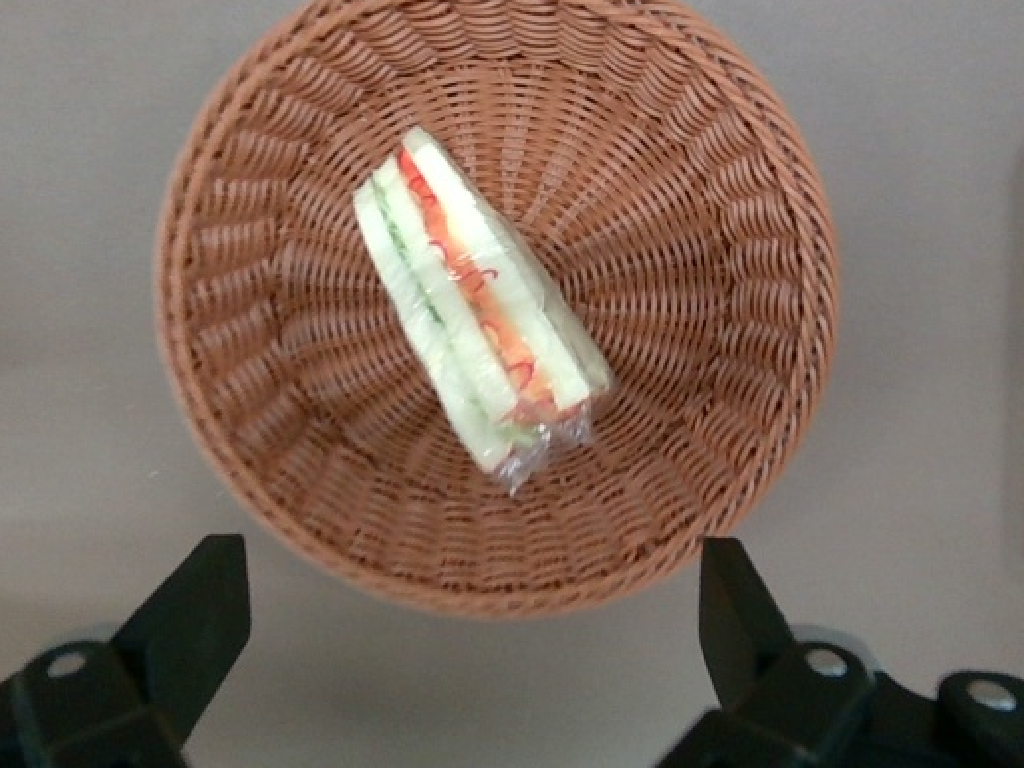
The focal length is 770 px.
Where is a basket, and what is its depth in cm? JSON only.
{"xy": [731, 411], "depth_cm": 36.3}
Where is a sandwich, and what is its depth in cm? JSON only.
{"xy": [473, 304], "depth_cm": 28.3}
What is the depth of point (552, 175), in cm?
35.0
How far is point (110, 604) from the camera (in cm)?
42.2
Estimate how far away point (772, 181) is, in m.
0.319
